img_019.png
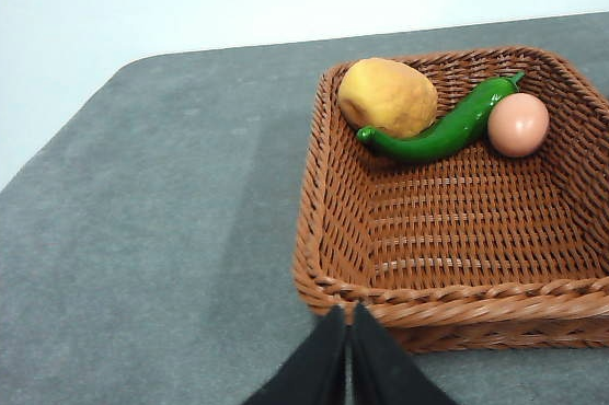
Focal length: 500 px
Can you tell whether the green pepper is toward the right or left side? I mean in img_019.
Right.
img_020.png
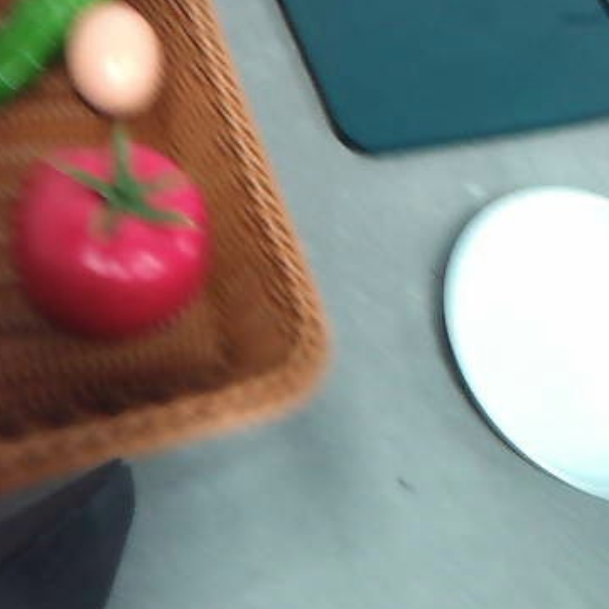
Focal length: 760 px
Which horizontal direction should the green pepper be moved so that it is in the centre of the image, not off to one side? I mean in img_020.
Right.
